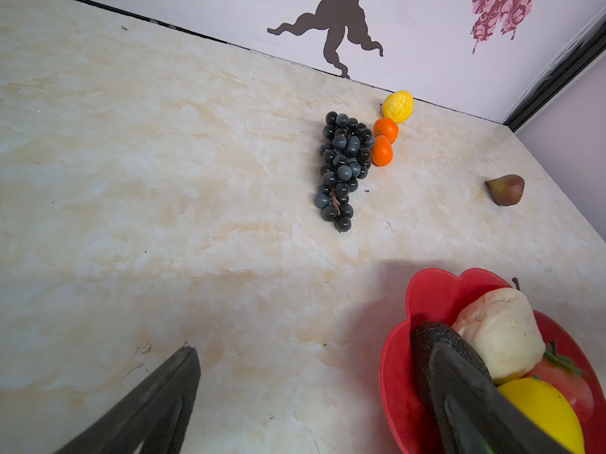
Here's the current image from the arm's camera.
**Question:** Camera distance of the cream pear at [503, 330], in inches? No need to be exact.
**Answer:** It's roughly 9 inches from the lens.

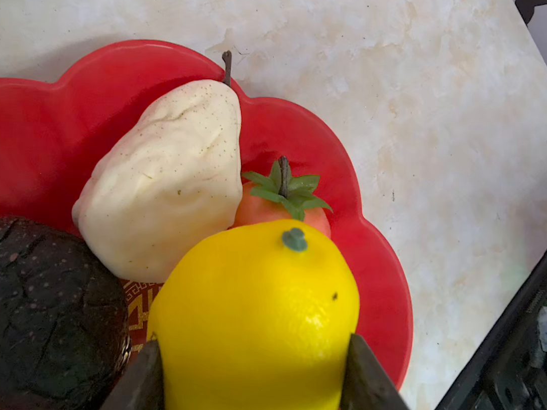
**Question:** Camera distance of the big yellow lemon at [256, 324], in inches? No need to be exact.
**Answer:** It's roughly 3 inches from the lens.

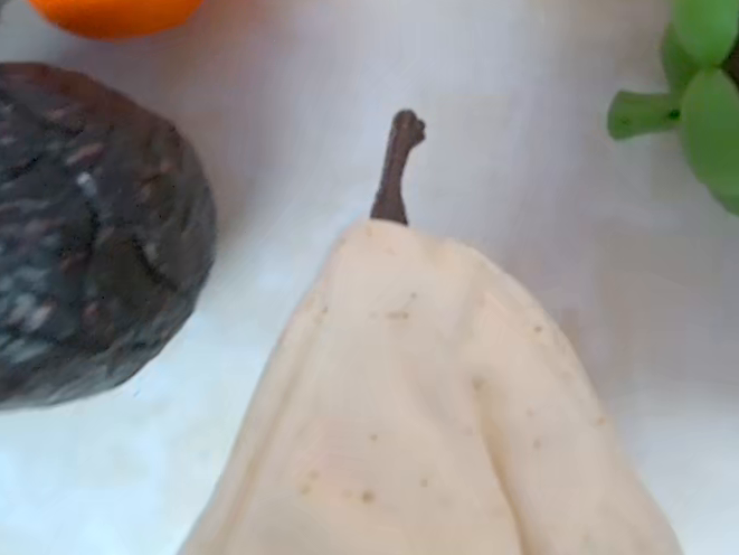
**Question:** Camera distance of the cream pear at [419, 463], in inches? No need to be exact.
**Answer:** It's roughly 3 inches from the lens.

